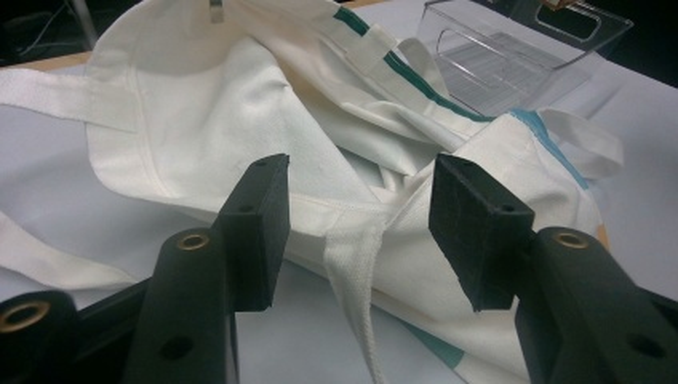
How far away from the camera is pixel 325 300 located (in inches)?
8.43

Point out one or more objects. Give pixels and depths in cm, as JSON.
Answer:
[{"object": "white bag", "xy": [264, 136], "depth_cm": 19.4}]

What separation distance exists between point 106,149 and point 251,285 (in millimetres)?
158

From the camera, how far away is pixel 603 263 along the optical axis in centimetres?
6.6

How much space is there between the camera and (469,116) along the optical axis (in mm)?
320

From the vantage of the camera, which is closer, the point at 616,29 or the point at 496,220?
the point at 496,220

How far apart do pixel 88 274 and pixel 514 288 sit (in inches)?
8.76

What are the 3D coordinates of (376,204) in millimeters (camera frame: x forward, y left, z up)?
(177, -19, -6)

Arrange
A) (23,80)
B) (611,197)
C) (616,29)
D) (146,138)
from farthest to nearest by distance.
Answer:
1. (616,29)
2. (611,197)
3. (146,138)
4. (23,80)

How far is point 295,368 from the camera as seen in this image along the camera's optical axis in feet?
0.607

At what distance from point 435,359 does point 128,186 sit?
0.194 meters

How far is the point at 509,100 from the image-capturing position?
0.353 meters

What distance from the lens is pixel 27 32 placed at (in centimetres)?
146.9

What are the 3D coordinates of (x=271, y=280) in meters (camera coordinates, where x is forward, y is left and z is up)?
(0.083, 0.016, -0.021)

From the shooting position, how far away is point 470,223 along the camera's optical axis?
0.084 meters

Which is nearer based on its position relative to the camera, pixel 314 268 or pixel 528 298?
pixel 528 298

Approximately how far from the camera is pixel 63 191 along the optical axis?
0.243 metres

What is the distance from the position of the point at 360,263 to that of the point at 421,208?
35 mm
